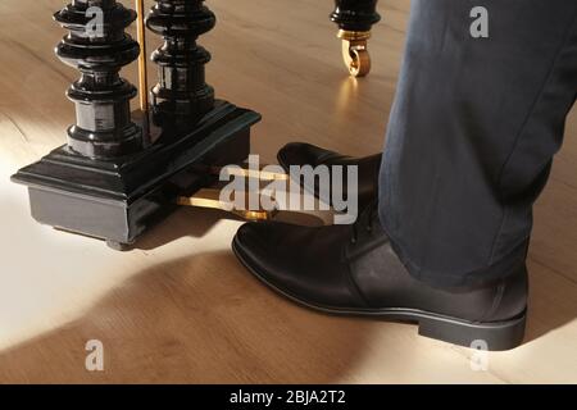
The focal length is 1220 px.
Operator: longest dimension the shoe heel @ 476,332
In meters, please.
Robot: 0.096
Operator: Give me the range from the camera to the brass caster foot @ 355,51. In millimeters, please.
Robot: 1820
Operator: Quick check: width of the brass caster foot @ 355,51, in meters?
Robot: 0.037
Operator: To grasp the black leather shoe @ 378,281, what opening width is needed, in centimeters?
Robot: 10.2
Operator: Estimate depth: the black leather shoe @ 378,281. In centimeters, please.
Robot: 113.8
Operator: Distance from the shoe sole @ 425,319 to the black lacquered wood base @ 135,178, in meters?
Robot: 0.331
